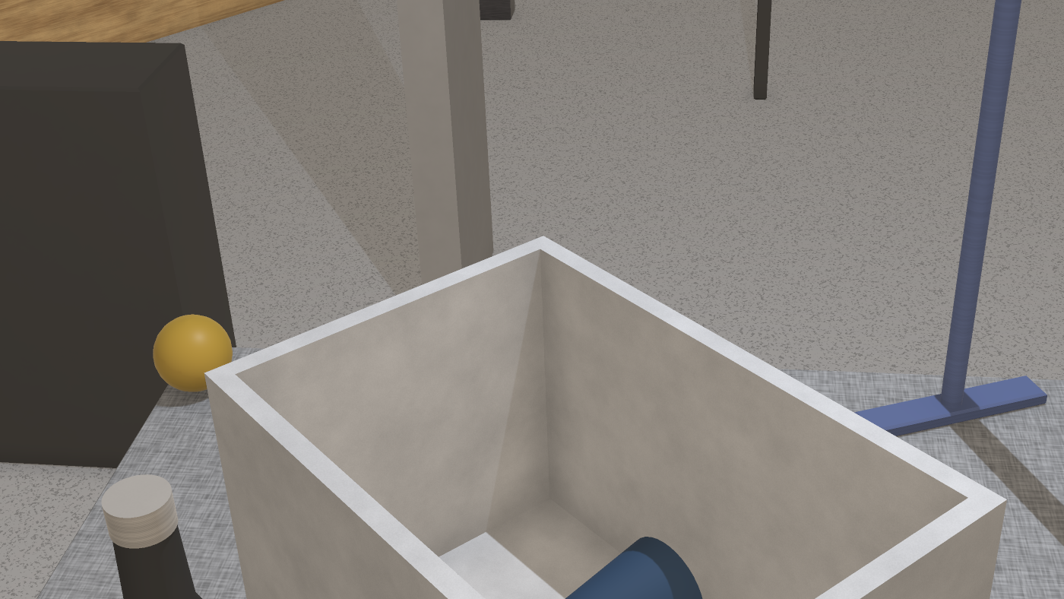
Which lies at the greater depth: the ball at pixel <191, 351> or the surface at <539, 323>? the ball at pixel <191, 351>
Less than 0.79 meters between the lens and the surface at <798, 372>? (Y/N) N
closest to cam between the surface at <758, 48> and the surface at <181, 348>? the surface at <181, 348>
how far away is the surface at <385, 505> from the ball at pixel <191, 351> 0.299 meters
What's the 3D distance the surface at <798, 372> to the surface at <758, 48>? 2.312 meters
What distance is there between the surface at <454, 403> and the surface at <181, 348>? 0.321 meters
